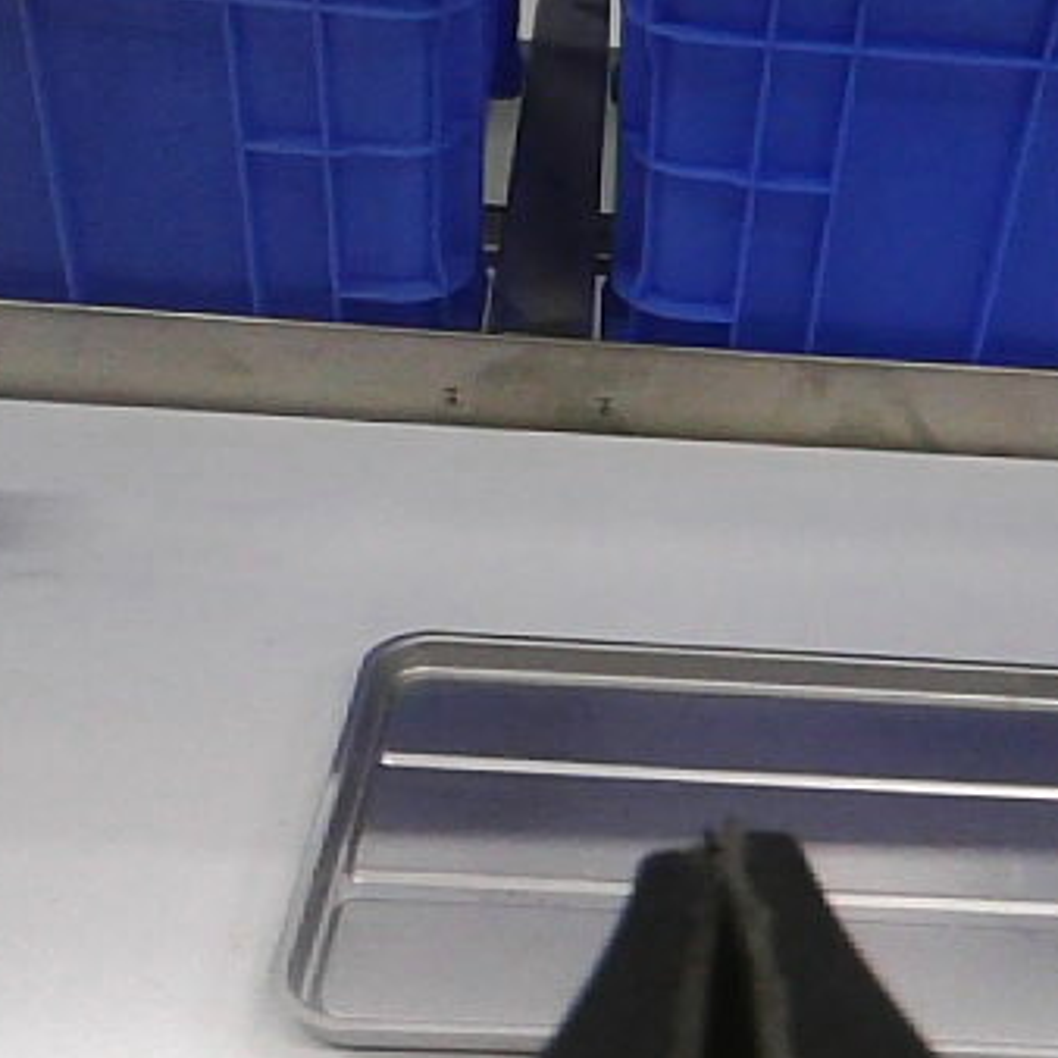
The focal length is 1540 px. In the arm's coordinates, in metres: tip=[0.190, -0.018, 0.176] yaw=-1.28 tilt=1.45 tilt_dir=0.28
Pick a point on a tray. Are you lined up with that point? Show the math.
Tray: at (1040, 852)
Going straight down, the gripper lands: below the image
Gap right in the image ≈ 0.092 m
Gap up in the image ≈ 0.221 m
Image right, in the arm's axes = (cos(yaw), sin(yaw)) = (cos(-1.28), sin(-1.28)) = (0.287, -0.958)
Image up, in the arm's axes = (-sin(yaw), cos(yaw)) = (0.958, 0.287)
Move = gap right × image right + gap up × image up = 0.092 × (0.287, -0.958) + 0.221 × (0.958, 0.287) = (0.238, -0.025) m
Goal = tip + move = (0.190, -0.018) + (0.238, -0.025) = (0.428, -0.043) m
Length of the move = √(0.238² + (-0.025)²) = 0.239 m
Lined up (within 0.02 m)? 0.239 ≥ 0.02, so no
